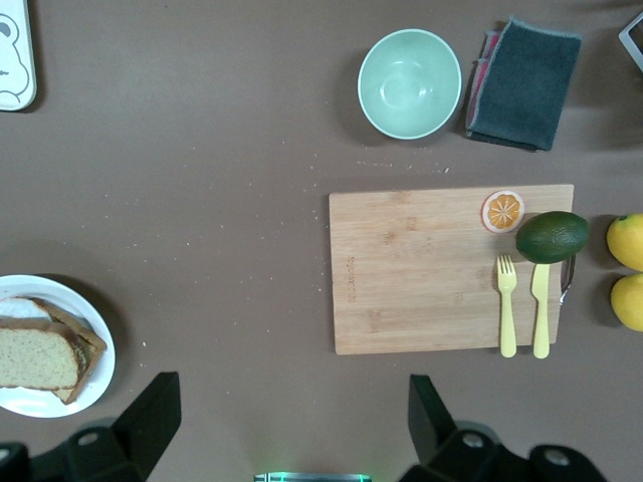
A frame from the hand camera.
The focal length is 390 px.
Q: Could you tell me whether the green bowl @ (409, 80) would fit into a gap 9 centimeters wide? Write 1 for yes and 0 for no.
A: 0
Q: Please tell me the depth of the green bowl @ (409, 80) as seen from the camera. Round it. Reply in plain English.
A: The green bowl @ (409, 80) has a depth from the camera of 48 centimeters.
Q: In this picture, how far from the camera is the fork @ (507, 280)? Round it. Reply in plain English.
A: The estimated depth of the fork @ (507, 280) from the camera is 53 centimeters.
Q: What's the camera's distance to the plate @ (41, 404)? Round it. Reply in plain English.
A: Measured from the camera, the plate @ (41, 404) is 58 centimeters away.
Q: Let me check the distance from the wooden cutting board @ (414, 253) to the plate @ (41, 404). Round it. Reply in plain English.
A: A straight line from the wooden cutting board @ (414, 253) to the plate @ (41, 404) would be 60 centimeters long.
